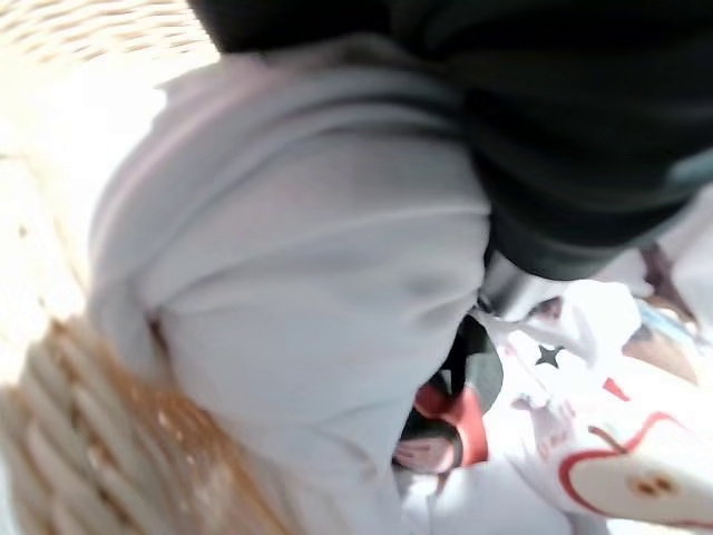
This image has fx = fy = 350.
(1) I need to know which is nearer the camera, the spot at [259, 509] or the spot at [533, 162].
Solution: The spot at [533, 162].
(2) what is distance of the spot at [413, 221] to the camera
Solution: 0.076 m.
(3) From the camera, how far is the spot at [250, 26]?
Solution: 0.068 m.
(4) Estimate how far the spot at [533, 162] lies from the spot at [308, 244] in the physical scene.
Solution: 0.047 m.
(5) Range to the spot at [308, 244]?
Solution: 0.079 m.
(6) What is the distance between the spot at [333, 370] and the spot at [169, 336], measured point to point?
Solution: 0.039 m.
